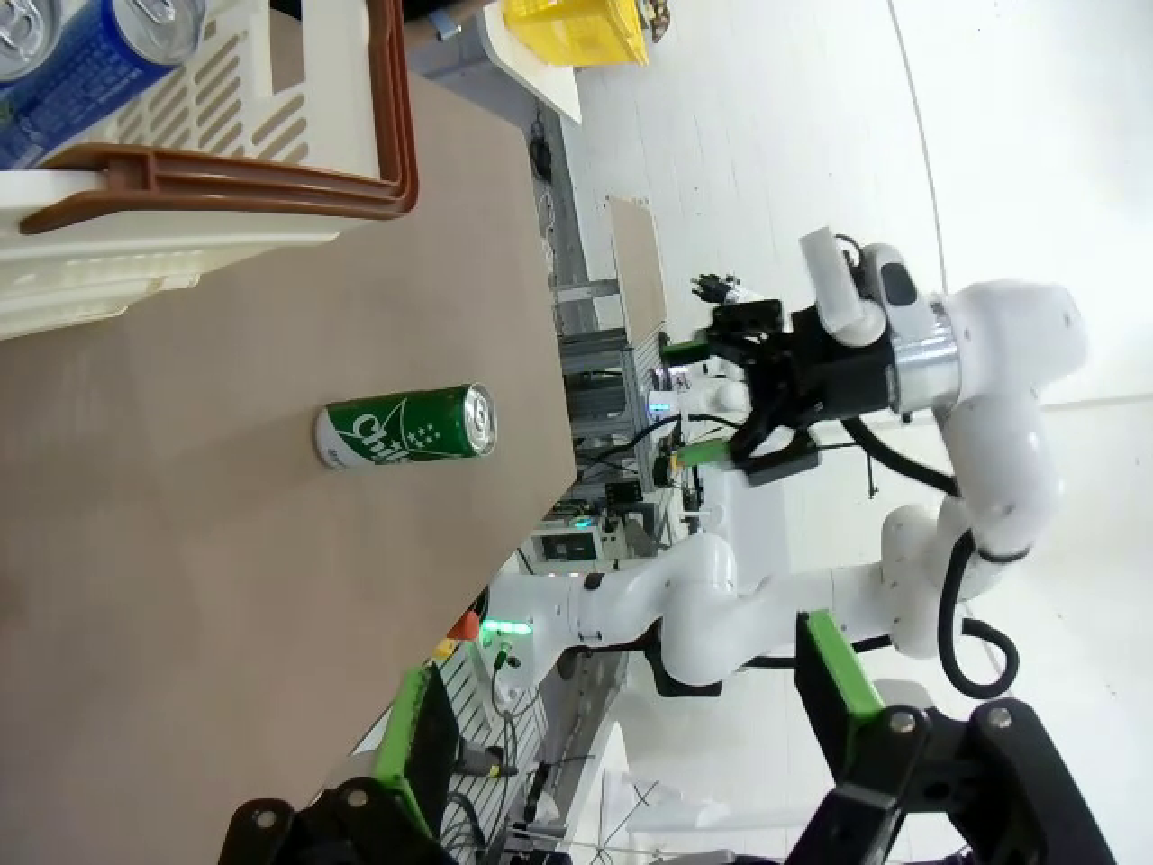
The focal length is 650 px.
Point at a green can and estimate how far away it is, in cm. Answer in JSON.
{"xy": [406, 427], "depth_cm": 44.4}
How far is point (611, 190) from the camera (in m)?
4.52
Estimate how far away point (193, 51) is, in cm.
18.9
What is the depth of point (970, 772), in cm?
10.2
